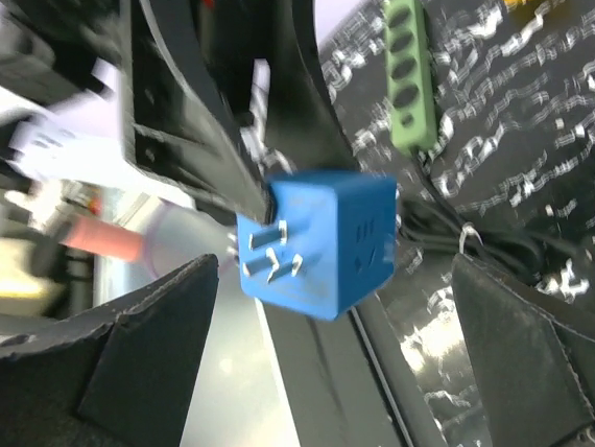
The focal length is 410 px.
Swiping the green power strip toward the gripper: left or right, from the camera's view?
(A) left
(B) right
(A) left
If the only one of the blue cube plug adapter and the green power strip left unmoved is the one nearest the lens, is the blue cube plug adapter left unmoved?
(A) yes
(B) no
(A) yes
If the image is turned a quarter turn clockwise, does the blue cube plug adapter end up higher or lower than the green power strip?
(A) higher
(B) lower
(A) higher
